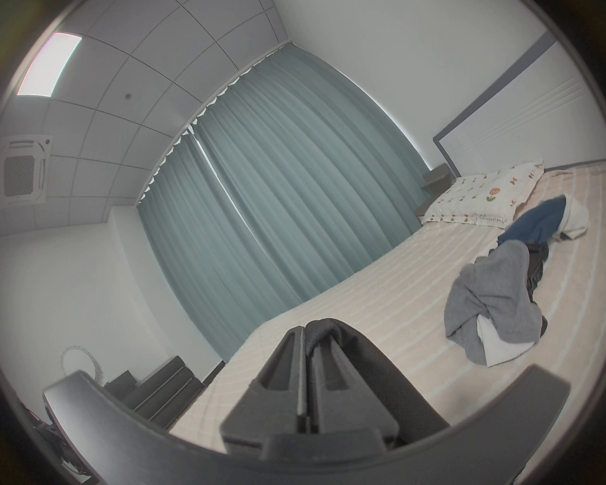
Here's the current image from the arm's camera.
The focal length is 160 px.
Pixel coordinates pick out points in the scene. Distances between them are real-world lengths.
- If I drew a straight line from pixel (x=193, y=120) to pixel (x=432, y=320), how long would it be? Reply in plain English.
- ~2.80 meters
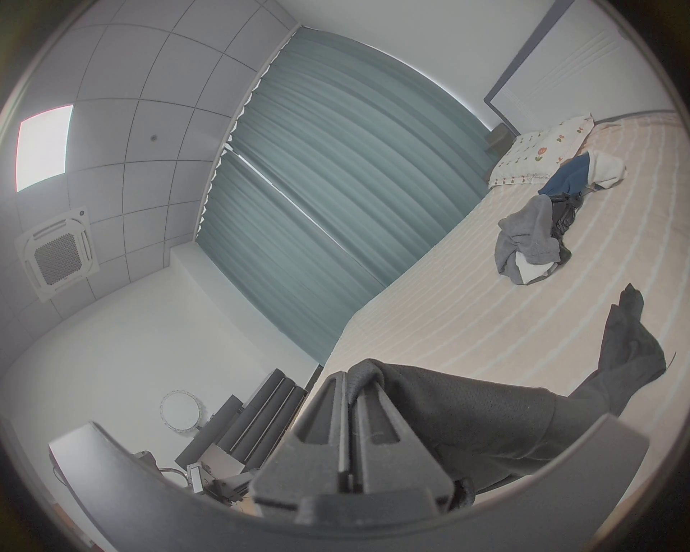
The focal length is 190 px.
- If I drew a straight line from pixel (x=481, y=138) to pixel (x=274, y=346), how long would it be? Reply in plain English.
- ~3.27 meters
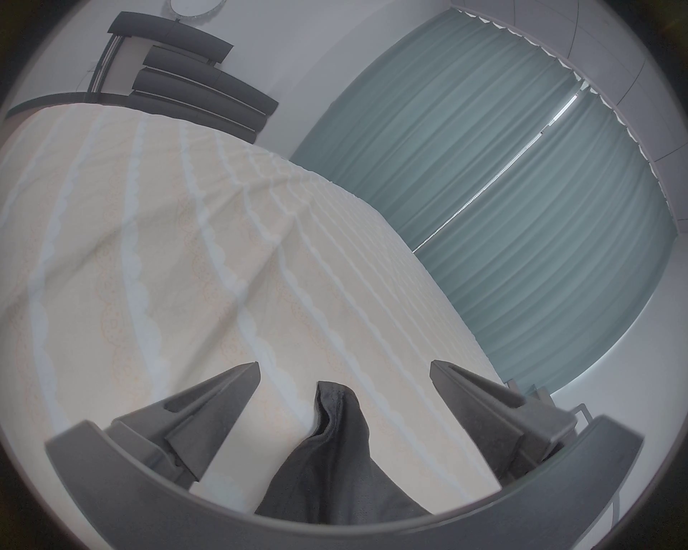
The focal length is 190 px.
- If I drew a straight line from pixel (x=436, y=379) to pixel (x=447, y=236), how long would it be? Reply in plain English.
- ~1.36 meters
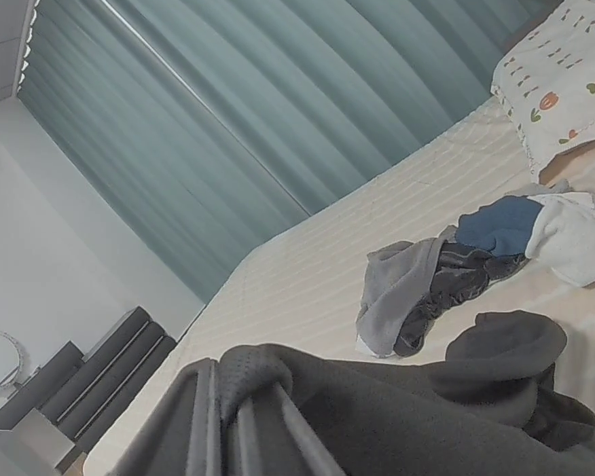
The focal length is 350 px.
- If I drew a straight line from pixel (x=160, y=81) to pixel (x=363, y=179), how long would it be? Reply in plain English.
- ~1.38 meters
